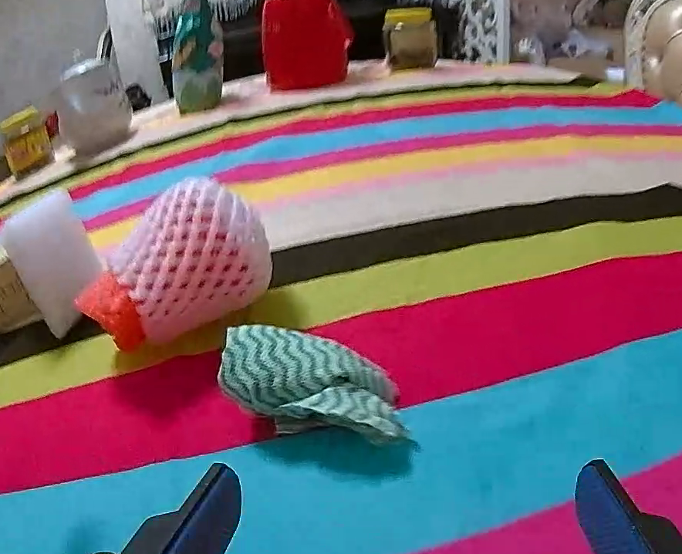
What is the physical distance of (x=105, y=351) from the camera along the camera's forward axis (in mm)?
262

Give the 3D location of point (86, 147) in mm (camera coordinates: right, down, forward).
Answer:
(-404, -214, 658)

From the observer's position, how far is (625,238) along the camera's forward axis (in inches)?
10.98

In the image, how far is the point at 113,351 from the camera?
26.1cm

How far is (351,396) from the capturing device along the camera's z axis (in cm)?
17.6

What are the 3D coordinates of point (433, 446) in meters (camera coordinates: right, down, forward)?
(0.036, 0.066, 0.176)

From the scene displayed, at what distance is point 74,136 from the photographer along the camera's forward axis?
63.7 centimetres

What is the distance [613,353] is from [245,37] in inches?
91.31

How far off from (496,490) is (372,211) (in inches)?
9.07

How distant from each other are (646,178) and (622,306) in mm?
203

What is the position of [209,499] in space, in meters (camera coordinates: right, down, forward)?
(-0.031, 0.049, 0.097)

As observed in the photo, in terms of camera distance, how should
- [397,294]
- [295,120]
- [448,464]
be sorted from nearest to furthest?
[448,464], [397,294], [295,120]

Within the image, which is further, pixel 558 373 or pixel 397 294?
pixel 397 294

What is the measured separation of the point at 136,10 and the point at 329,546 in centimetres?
270.2

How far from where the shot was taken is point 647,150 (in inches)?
16.07

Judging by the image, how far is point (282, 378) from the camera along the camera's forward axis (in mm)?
177

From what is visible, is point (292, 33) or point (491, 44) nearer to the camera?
point (292, 33)

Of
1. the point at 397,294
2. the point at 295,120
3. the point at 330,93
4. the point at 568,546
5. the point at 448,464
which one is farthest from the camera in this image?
the point at 330,93

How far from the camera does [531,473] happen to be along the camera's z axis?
157 millimetres

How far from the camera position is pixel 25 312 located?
1.027ft

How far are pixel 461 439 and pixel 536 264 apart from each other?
0.135 metres

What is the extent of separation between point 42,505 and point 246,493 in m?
0.109

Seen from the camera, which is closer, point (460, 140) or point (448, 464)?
point (448, 464)
